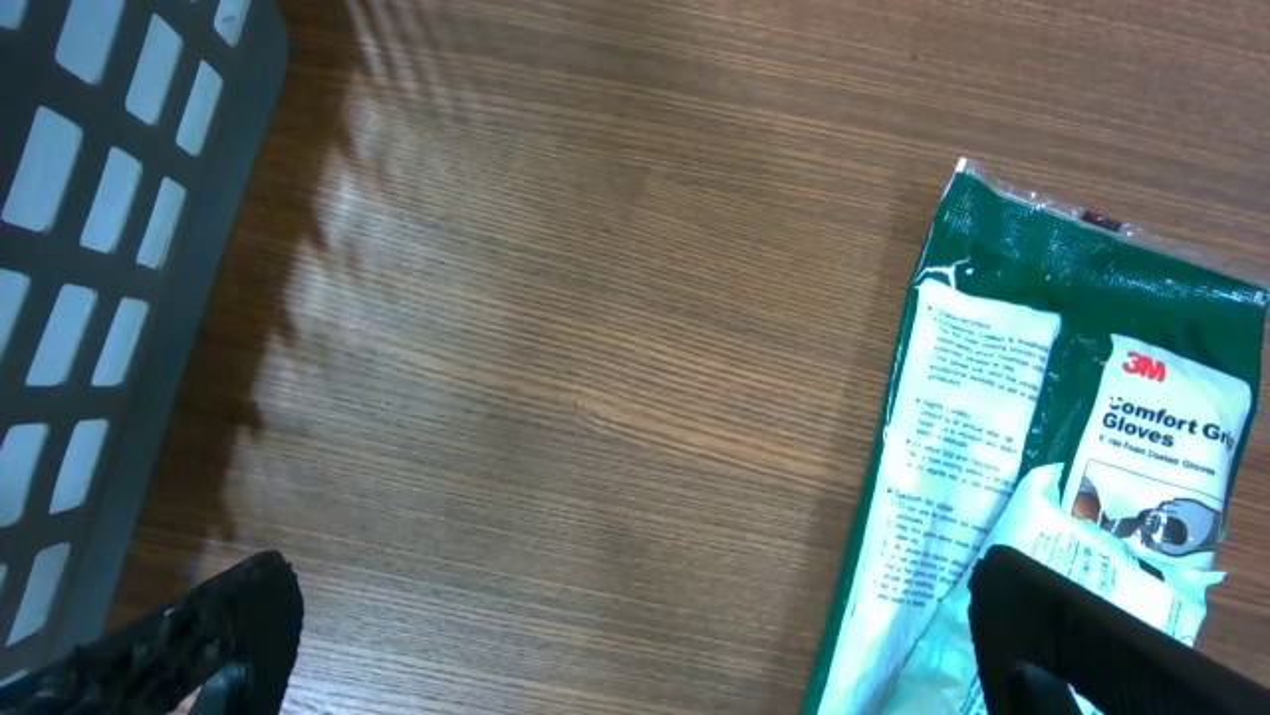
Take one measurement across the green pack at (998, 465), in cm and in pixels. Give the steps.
Real span ~ 12.7 cm
Endpoints: (878, 435), (1222, 522)
Span in the image = sqrt((1222 - 878)**2 + (522 - 435)**2) = 355 px
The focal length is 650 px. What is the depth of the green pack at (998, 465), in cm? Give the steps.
Depth = focal length * real span / span in the image = 650 * 12.7 / 355 = 23.3 cm
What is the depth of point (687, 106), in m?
0.248
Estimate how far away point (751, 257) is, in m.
0.243
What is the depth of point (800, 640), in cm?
23.3
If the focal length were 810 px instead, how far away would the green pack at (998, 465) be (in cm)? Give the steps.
Depth = focal length * real span / span in the image = 810 * 12.7 / 355 = 29.0 cm
